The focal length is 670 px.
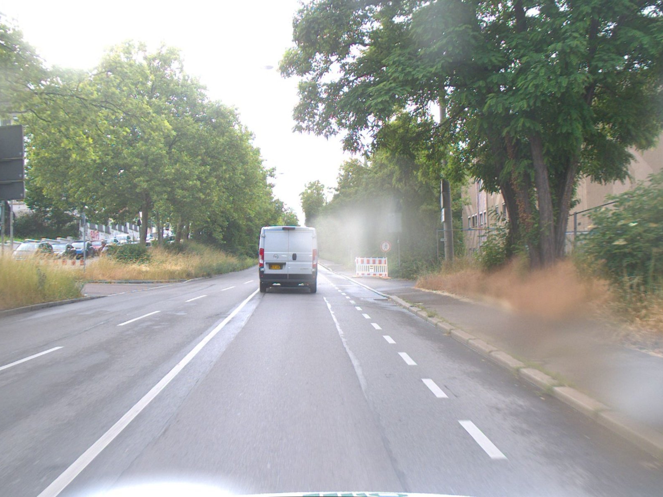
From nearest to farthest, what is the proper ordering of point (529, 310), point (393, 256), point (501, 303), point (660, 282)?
point (660, 282)
point (529, 310)
point (501, 303)
point (393, 256)

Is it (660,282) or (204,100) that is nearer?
(660,282)

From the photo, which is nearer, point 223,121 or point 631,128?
point 631,128

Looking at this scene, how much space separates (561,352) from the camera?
904 cm

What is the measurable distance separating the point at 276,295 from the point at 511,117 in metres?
9.24

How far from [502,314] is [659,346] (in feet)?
16.5

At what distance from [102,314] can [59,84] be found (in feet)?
17.3

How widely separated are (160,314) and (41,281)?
488 cm

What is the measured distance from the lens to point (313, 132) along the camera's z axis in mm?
19635

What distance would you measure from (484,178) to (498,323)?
8383 mm

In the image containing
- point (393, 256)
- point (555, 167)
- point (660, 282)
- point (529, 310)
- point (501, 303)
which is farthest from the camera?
point (393, 256)

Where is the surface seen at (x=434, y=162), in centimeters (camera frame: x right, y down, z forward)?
(364, -290, 2372)

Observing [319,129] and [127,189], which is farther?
[127,189]

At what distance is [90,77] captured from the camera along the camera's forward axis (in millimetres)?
15980

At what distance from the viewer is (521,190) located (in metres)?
16.7

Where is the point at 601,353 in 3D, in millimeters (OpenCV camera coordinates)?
(3532, 1313, 8811)

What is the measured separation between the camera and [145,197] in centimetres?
4262

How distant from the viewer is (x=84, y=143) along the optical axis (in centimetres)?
1965

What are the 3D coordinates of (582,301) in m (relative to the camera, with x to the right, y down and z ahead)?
(4.65, 0.93, 12.49)

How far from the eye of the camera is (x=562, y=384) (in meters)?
7.19

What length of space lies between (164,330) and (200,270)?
992 inches

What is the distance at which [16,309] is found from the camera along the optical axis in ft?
54.5

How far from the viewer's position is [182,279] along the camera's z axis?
1357 inches
